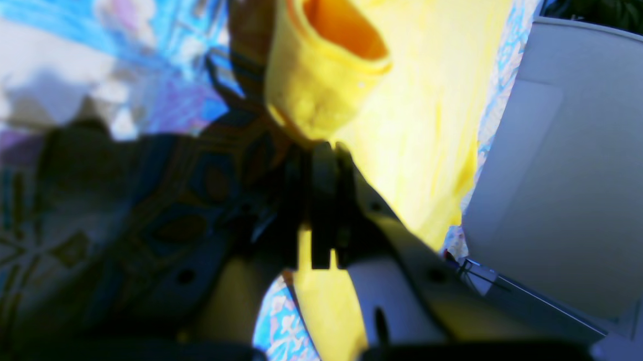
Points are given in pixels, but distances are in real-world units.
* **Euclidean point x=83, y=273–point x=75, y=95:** 4 centimeters
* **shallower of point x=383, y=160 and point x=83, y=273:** point x=83, y=273
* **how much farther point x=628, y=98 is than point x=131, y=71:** 46 centimeters
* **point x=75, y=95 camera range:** 6 centimeters
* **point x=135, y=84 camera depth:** 7 centimeters
